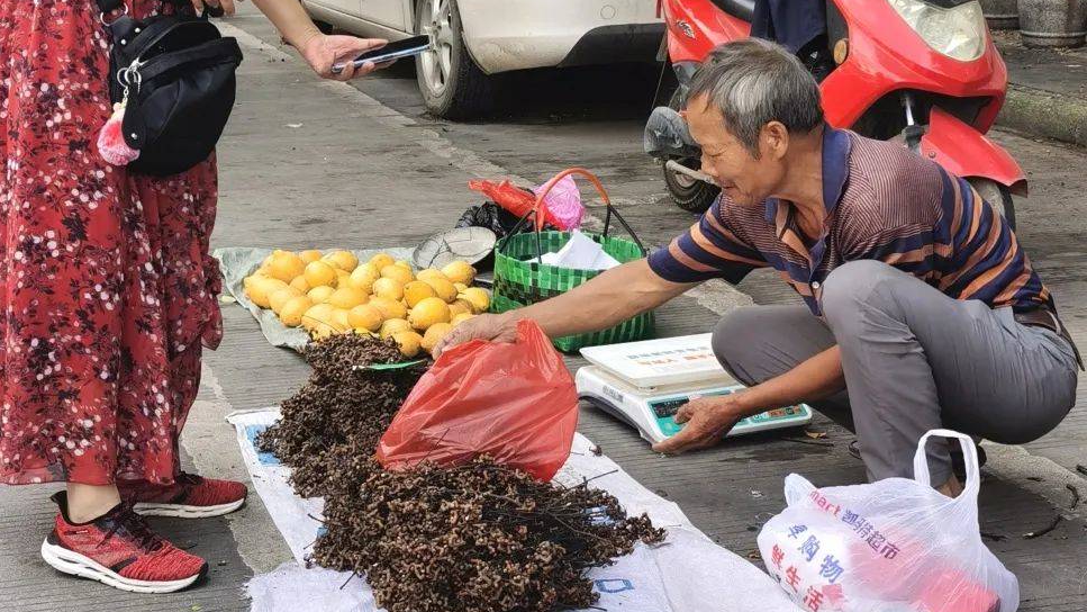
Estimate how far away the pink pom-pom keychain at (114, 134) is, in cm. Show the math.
Endpoints: (114, 104), (132, 162)
Real span ≈ 11.1 cm
Span in pixels = √((132 − 114)² + (162 − 104)²) = 61 px
Focal length ≈ 1560 px
Depth = focal length × real span / span in pixels = 1560 × 11.1 / 61 = 283.9 cm
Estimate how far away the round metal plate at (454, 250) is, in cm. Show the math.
Endpoints: (414, 250), (496, 244)
Real span ≈ 26.7 cm
Span in pixels = √((496 − 414)² + (250 − 244)²) = 82 px
Depth = focal length × real span / span in pixels = 1560 × 26.7 / 82 = 508.0 cm
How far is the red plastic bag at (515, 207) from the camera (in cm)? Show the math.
Endpoints: (471, 180), (561, 224)
Real span ≈ 33.1 cm
Span in pixels = √((561 − 471)² + (224 − 180)²) = 100 px
Depth = focal length × real span / span in pixels = 1560 × 33.1 / 100 = 516.4 cm
